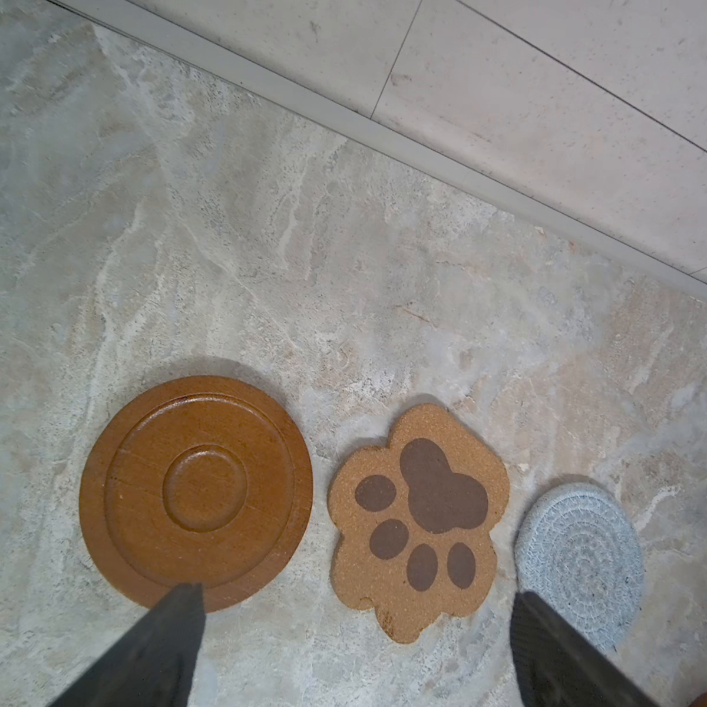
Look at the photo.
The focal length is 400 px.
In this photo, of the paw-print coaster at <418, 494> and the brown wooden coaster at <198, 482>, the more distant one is the paw-print coaster.
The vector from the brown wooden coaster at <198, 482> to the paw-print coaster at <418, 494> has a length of 12.5 centimetres.
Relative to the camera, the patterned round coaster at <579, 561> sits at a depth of 26.9 centimetres.
